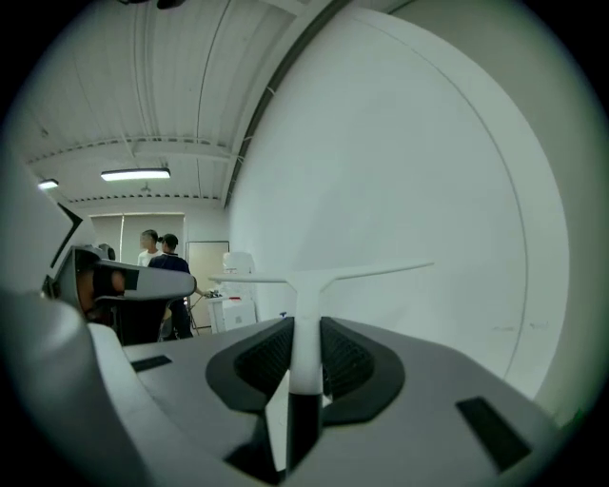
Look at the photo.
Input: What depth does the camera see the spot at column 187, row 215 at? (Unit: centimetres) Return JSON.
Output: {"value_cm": 254.9}
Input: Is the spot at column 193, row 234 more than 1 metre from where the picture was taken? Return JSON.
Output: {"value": true}
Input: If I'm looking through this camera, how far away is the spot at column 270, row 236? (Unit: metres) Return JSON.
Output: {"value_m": 0.879}
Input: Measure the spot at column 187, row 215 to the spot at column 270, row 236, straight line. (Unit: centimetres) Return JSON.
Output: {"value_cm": 294.8}
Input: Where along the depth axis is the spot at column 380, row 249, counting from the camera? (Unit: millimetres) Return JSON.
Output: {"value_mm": 331}
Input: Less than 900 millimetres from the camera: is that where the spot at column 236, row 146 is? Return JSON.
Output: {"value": false}
